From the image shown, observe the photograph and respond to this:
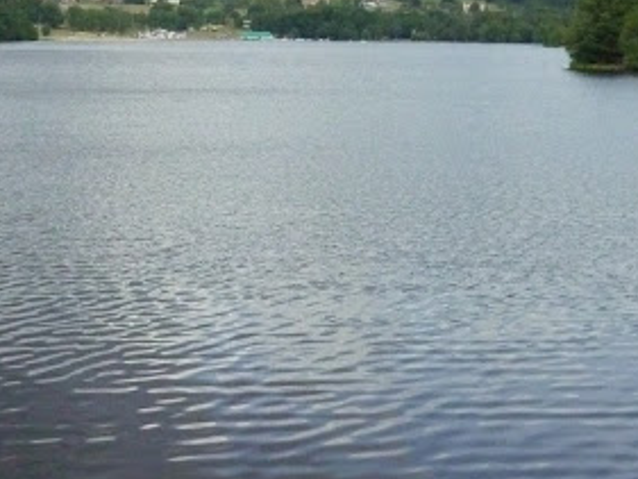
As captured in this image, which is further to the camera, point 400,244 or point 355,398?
point 400,244

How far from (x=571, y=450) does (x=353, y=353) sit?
521 centimetres

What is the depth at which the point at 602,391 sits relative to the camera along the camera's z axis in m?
18.5

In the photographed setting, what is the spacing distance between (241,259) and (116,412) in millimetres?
11683

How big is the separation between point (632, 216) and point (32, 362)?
20.9 m

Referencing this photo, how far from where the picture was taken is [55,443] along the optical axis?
1589 cm

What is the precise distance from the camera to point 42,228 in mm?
33036

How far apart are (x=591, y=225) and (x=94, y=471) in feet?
71.5

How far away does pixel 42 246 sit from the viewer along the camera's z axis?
1189 inches

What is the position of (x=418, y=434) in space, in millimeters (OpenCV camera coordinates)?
(1268, 2488, 16502)

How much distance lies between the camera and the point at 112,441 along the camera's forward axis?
16027 mm

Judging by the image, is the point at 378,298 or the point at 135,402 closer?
the point at 135,402

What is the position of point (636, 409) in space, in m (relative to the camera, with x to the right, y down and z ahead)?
(4.29, 2.30, 17.63)

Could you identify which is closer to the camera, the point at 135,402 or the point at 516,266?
the point at 135,402

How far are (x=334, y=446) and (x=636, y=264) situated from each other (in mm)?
14427

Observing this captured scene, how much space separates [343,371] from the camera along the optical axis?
19.4m

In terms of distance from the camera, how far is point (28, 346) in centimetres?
2058

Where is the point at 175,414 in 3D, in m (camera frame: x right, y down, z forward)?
(-1.91, 2.33, 17.16)

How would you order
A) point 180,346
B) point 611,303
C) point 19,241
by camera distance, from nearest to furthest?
point 180,346 → point 611,303 → point 19,241

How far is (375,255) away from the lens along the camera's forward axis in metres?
29.4

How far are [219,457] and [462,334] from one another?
7287mm

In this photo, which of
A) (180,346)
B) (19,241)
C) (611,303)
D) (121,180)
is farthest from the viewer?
(121,180)

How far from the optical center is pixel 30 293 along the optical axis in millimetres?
24662
